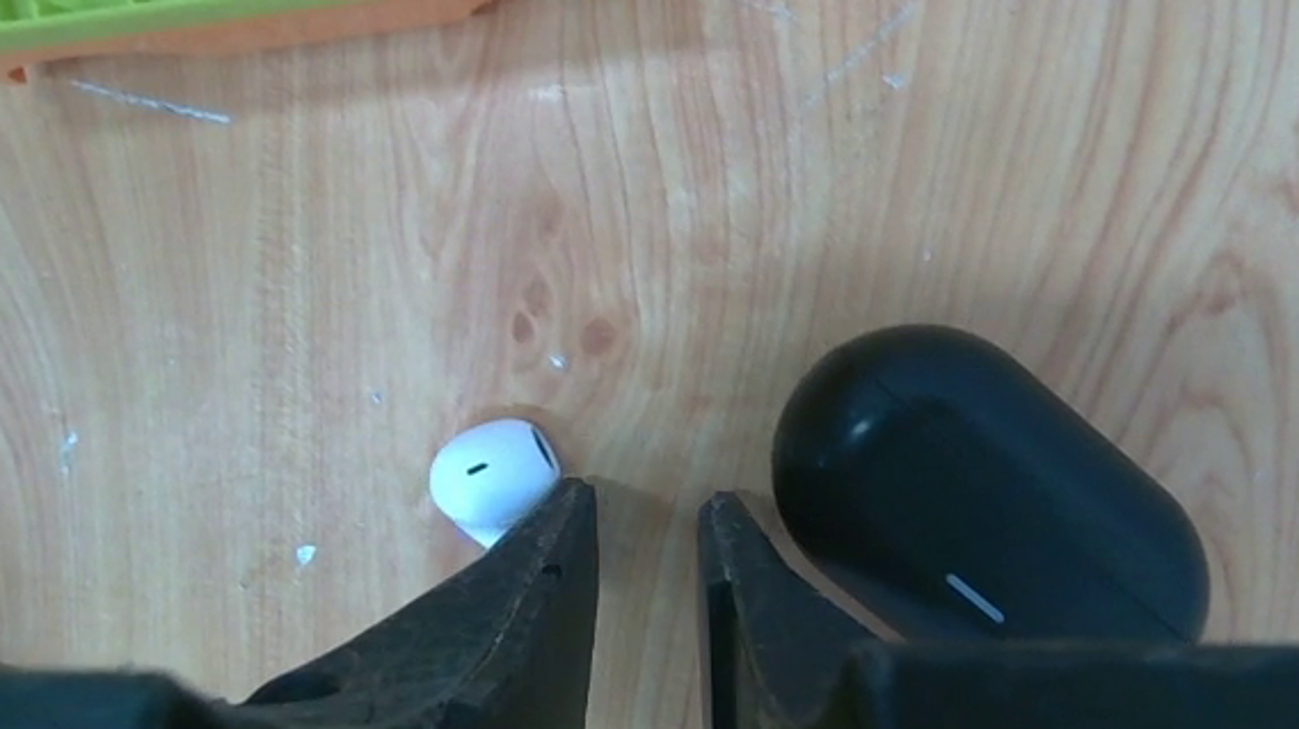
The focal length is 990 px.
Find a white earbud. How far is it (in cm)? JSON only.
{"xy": [495, 471], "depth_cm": 14.8}
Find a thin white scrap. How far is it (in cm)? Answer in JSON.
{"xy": [110, 94], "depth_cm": 14.1}
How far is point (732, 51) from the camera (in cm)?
13.9
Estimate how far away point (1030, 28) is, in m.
0.137
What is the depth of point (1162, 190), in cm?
14.1
